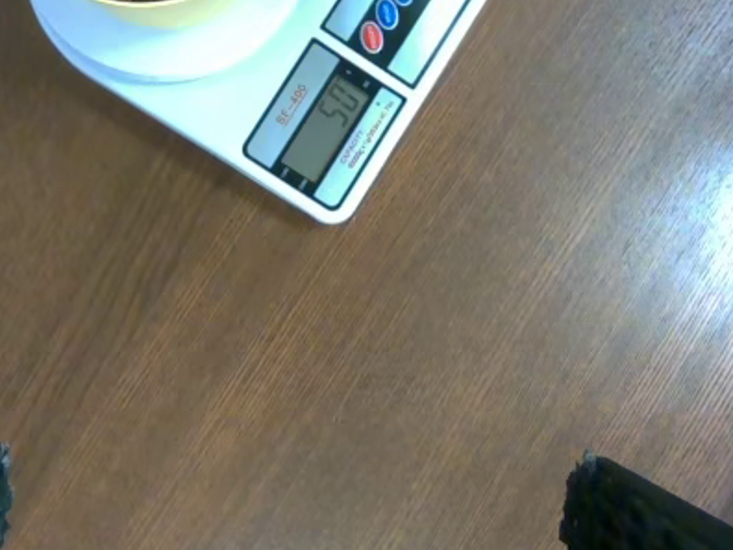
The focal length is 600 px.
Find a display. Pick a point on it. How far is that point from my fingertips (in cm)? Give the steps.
Where the fingertips would meet: at (291, 484), depth ≈ 9.5 cm
Display: at (343, 102), depth ≈ 29.5 cm
Ahead = object depth - fingertip depth = 29.5 - 9.5 = 20.0 cm
Right of the fingertips ≈ 2.4 cm
Down from the fingertips ≈ -11.7 cm
Straight-line distance = sqrt(ahead^2 + right^2 + down^2) = sqrt(20.0^2 + 2.4^2 + (-11.7)^2) = 23.3 cm
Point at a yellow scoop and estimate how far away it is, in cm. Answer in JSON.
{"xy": [178, 12], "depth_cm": 24.8}
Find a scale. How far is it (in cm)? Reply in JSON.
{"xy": [289, 84], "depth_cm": 29.4}
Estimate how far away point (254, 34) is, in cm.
28.6
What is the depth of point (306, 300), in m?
0.307
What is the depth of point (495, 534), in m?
0.295
